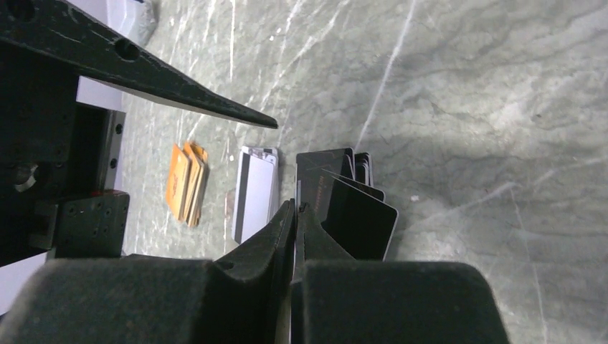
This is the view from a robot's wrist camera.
The point at 203,220 lies at roughly 36.9 cm from the camera.
The distance from the camera to the point at 270,133 is 26.3 cm.
The point at 270,150 sits deeper in the scene than the point at 172,291, by 22.5 cm.
From the lens, the point at 535,134 is about 12.6 cm away.
The distance from the camera to the point at 584,51 is 11.4 cm.
